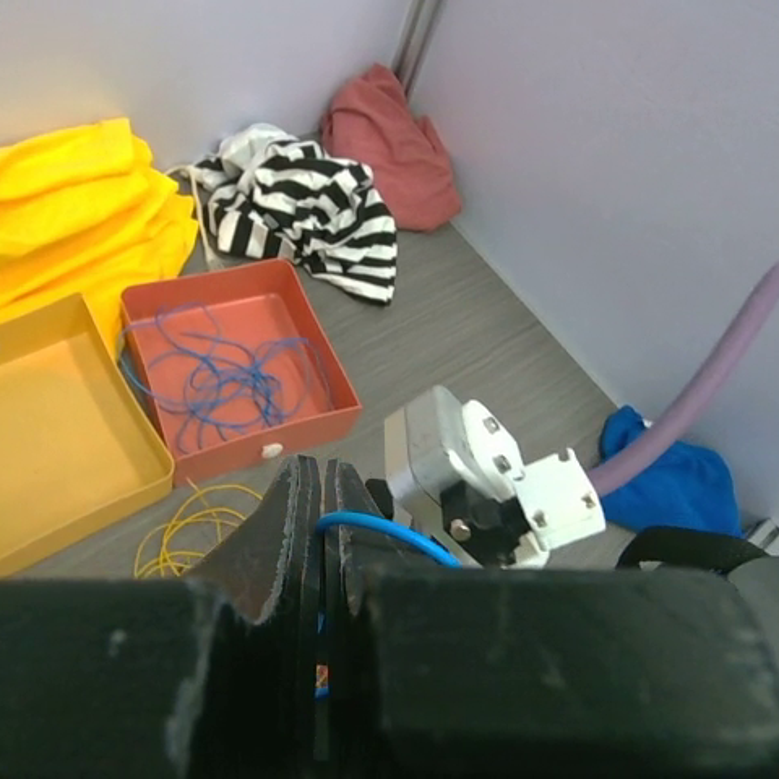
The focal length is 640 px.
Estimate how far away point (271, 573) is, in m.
0.078
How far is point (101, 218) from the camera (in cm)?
61.4
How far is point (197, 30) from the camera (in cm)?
65.4
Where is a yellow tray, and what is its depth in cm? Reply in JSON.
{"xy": [23, 421], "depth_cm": 58.6}
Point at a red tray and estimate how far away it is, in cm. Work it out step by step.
Position in the image: (330, 427)
Endpoints: (148, 389), (326, 336)
Size in pixels = sqrt((326 - 148)**2 + (389 - 336)**2) = 186 px
True size ~ 18.7 cm
Distance = focal length * true size / size in pixels = 640 * 18.7 / 186 = 64.3 cm
